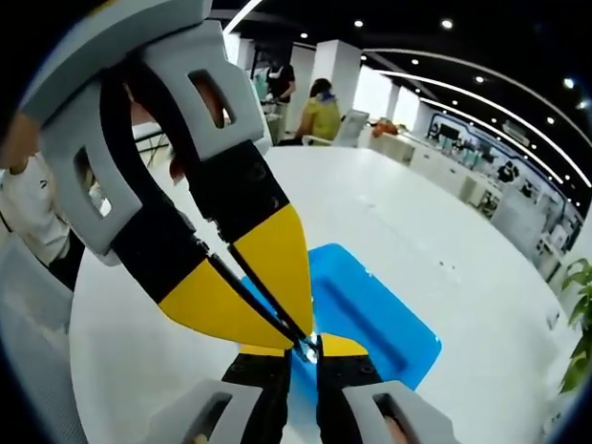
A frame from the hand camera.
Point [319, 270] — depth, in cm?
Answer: 23.5 centimeters
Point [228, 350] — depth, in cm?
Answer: 15.7 centimeters
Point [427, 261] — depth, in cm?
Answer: 30.4 centimeters
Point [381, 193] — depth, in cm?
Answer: 51.7 centimeters
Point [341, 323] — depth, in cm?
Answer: 19.7 centimeters
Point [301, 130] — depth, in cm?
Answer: 170.6 centimeters
